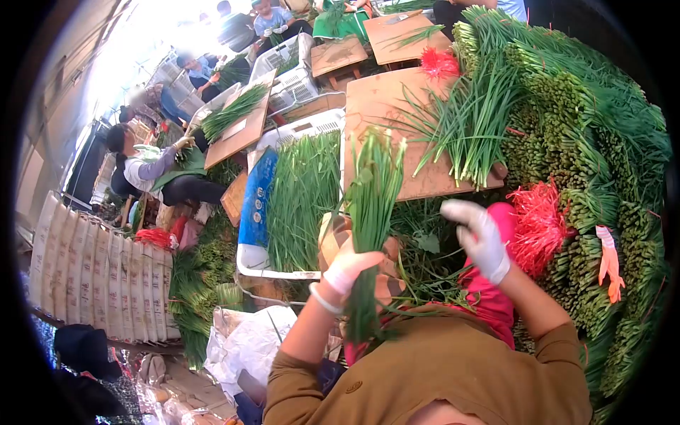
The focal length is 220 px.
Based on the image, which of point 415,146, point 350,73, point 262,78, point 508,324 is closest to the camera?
point 508,324

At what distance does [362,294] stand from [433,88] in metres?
0.730

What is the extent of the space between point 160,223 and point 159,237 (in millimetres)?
457

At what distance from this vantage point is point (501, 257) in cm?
28.7

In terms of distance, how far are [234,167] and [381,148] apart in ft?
3.975

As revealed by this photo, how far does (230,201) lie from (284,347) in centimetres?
96.5

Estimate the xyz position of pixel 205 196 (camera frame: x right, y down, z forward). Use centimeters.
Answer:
(-89.1, -10.4, 115.5)

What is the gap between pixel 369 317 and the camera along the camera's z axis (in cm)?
39.5

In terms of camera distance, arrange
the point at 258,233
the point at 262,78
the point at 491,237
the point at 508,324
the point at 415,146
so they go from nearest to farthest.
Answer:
the point at 491,237 → the point at 508,324 → the point at 415,146 → the point at 258,233 → the point at 262,78

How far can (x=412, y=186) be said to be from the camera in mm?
566

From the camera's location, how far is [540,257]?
324 mm

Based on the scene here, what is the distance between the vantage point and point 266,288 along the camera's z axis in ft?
3.405

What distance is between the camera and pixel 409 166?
23.02 inches

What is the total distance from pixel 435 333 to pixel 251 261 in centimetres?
72.9

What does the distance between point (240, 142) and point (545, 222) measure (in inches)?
45.97

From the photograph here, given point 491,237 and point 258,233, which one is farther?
point 258,233

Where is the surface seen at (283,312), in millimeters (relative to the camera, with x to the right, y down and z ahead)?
(-217, 337, 663)

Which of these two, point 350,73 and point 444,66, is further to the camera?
point 350,73

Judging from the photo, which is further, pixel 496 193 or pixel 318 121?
pixel 318 121

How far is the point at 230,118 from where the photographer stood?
3.305ft

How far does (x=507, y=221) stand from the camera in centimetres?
41.0

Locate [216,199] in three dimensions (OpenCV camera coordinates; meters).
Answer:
(-0.823, -0.089, 1.181)

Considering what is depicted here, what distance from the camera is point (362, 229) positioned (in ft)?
1.197
